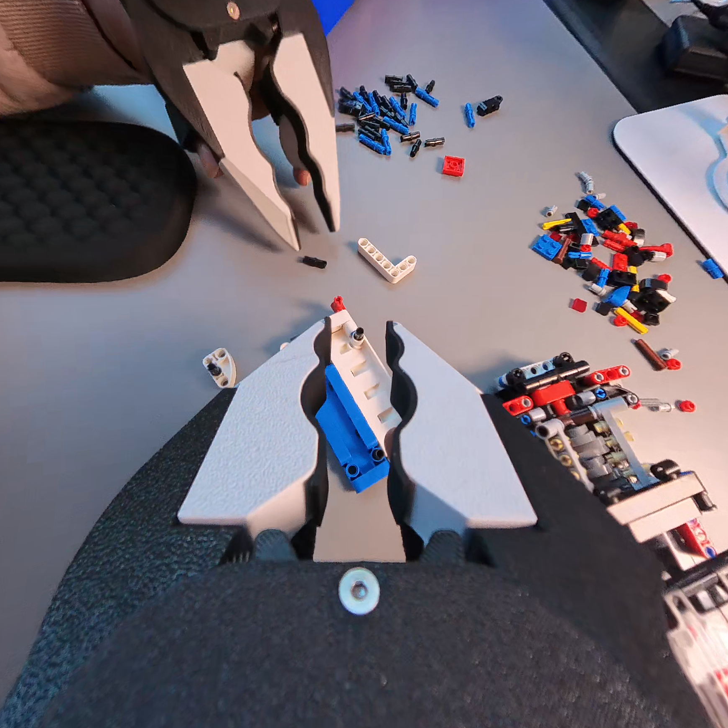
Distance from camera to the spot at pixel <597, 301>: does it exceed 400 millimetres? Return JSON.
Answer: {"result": false}
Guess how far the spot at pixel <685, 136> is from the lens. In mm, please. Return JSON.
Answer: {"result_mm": 298}
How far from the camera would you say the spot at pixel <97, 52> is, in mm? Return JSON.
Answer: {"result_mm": 201}
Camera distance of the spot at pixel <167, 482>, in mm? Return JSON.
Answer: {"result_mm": 70}
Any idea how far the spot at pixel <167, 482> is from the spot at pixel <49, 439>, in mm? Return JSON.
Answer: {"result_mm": 178}
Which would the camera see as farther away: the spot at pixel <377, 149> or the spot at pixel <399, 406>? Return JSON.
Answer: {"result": "spot at pixel <377, 149>"}
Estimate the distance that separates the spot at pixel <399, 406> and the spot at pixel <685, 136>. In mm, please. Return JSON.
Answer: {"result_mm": 397}
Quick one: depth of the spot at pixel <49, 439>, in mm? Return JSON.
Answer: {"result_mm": 186}
